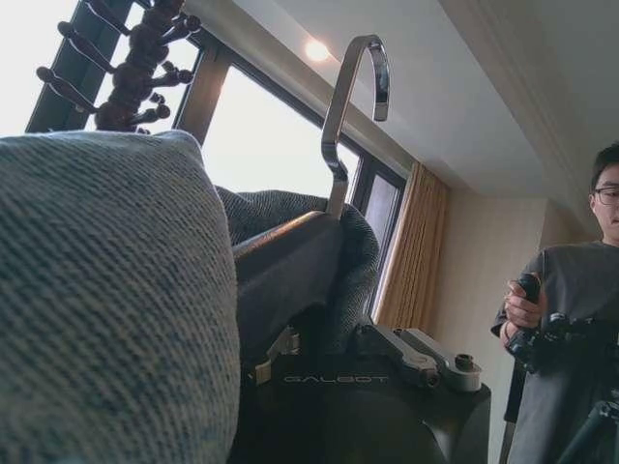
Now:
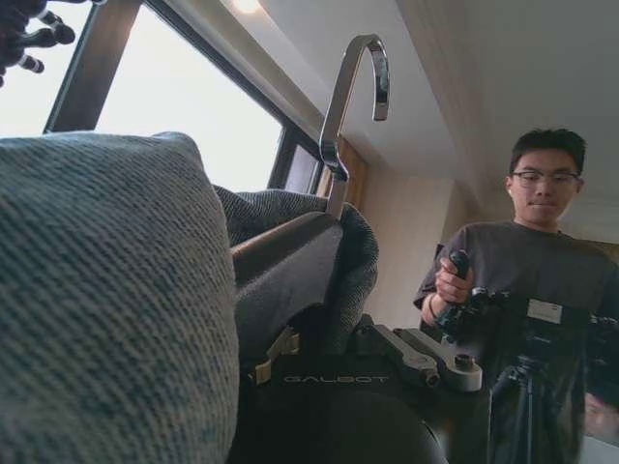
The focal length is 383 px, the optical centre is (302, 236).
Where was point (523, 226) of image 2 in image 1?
[611, 246]
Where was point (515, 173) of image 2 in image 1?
[596, 190]
